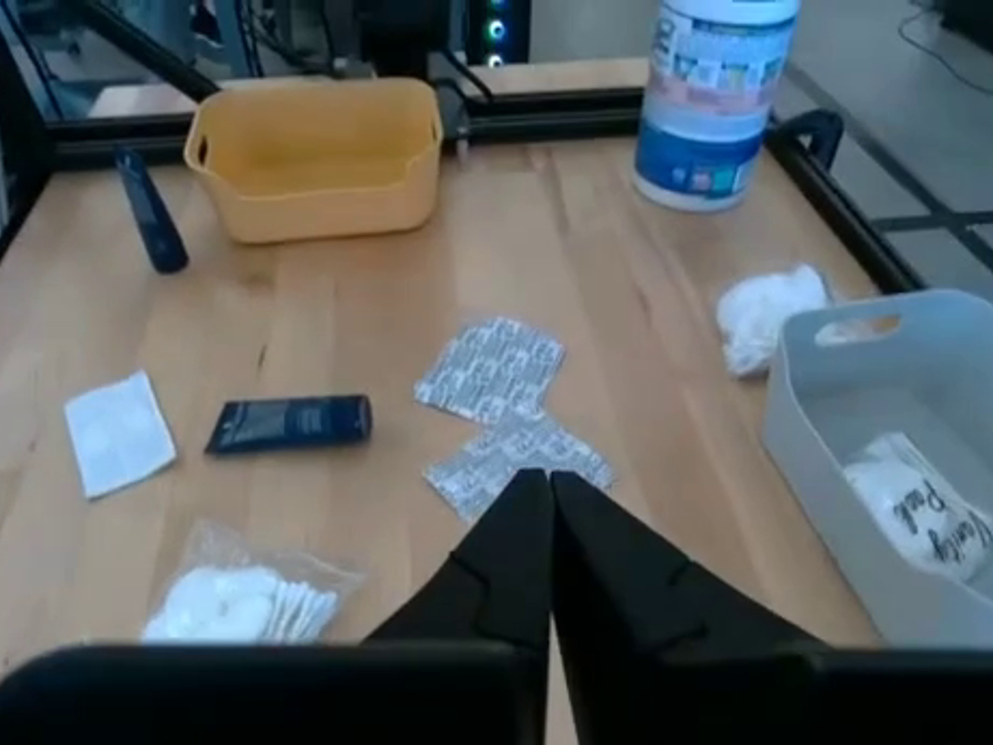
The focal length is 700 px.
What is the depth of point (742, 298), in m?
0.497
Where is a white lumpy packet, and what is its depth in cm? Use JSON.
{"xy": [938, 528], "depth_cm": 37.3}
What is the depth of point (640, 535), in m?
0.081
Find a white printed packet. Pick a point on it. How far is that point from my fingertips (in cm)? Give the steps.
Where the fingertips would meet: pixel (556, 504), depth ≈ 10.9 cm
White printed packet: pixel (487, 377), depth ≈ 48.5 cm
Forward = object depth - fingertip depth = 48.5 - 10.9 = 37.6 cm
Right of the fingertips ≈ -1.1 cm
Down from the fingertips ≈ -2.4 cm
Total distance = √(forward² + right² + down²) = √(37.6² + (-1.1)² + (-2.4)²) = 37.7 cm
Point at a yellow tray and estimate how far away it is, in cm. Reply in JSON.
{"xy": [311, 153], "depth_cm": 66.2}
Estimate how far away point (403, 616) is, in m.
0.062
